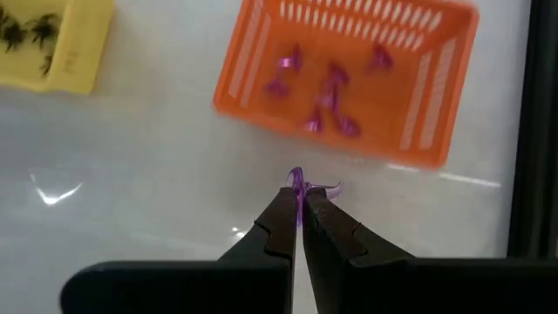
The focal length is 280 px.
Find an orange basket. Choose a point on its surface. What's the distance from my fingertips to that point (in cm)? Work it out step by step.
Where the fingertips would meet: pixel (304, 204), depth ≈ 10.9 cm
Orange basket: pixel (349, 78), depth ≈ 23.7 cm
Forward = object depth - fingertip depth = 23.7 - 10.9 = 12.8 cm
Right of the fingertips ≈ 4.9 cm
Down from the fingertips ≈ -8.3 cm
Total distance = √(forward² + right² + down²) = √(12.8² + 4.9² + (-8.3)²) = 16.0 cm
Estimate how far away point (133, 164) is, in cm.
24.0
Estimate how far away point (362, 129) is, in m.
0.234
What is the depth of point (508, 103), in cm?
23.3
